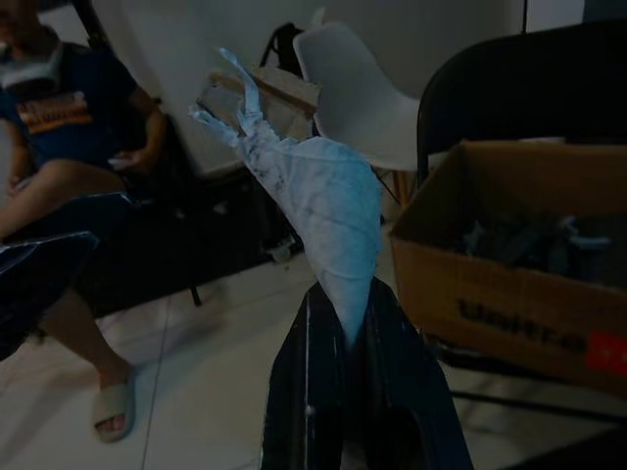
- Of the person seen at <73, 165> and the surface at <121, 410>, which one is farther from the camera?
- The surface at <121, 410>
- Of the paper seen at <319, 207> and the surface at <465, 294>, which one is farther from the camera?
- The surface at <465, 294>
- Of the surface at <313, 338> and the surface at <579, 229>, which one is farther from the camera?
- The surface at <579, 229>
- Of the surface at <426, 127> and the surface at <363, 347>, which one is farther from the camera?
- The surface at <426, 127>
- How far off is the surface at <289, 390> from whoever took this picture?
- 0.067 meters
